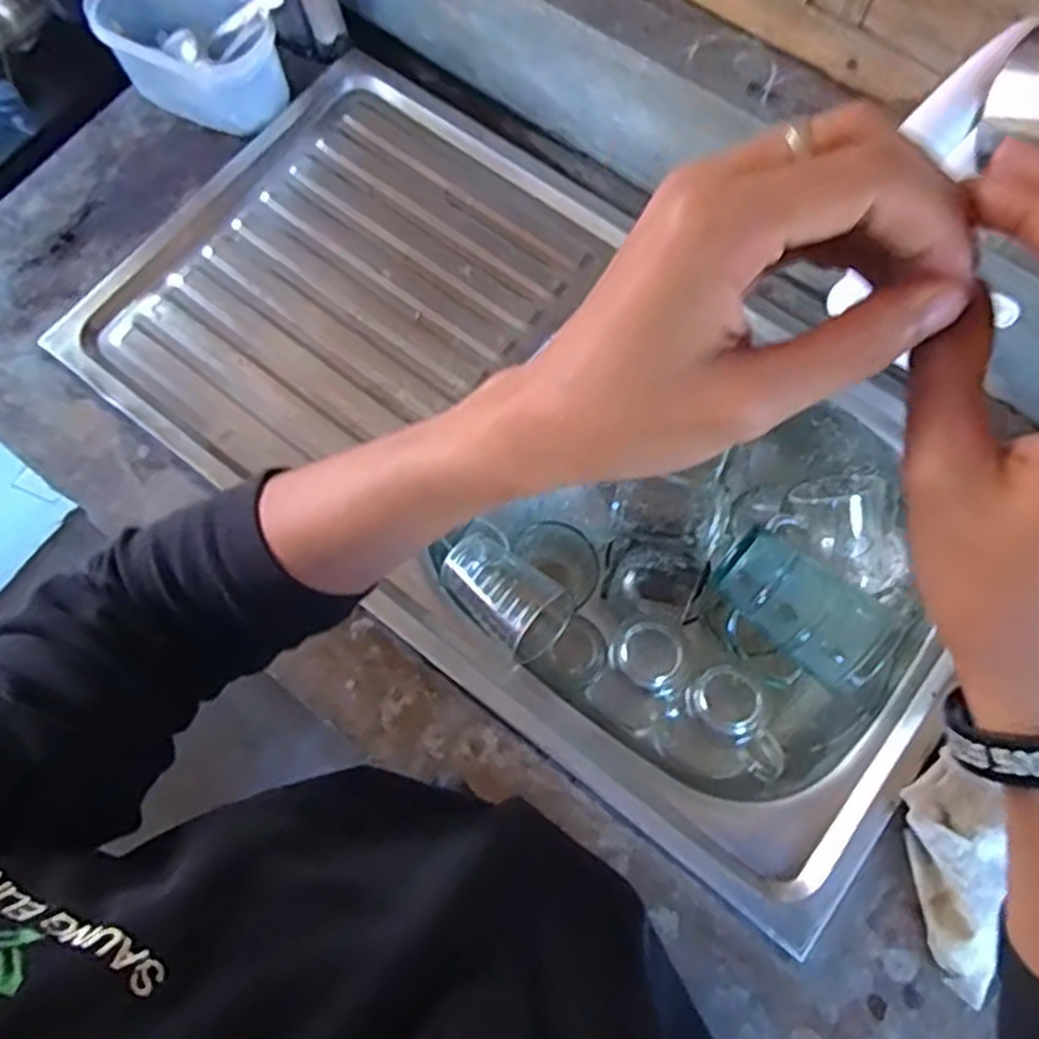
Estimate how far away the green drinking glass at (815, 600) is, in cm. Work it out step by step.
Edges: (730, 550), (883, 666)
Actual span ≈ 13.9 cm
Apparent span = √((883 - 730)² + (666 - 550)²) = 192 px
Focal length ≈ 790 px
Depth = focal length × actual span / apparent span = 790 × 13.9 / 192 = 57.2 cm
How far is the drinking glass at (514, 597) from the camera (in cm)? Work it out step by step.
Edges: (454, 544), (559, 638)
Actual span ≈ 10.9 cm
Apparent span = √((559 - 454)² + (638 - 544)²) = 141 px
Depth = focal length × actual span / apparent span = 790 × 10.9 / 141 = 61.1 cm
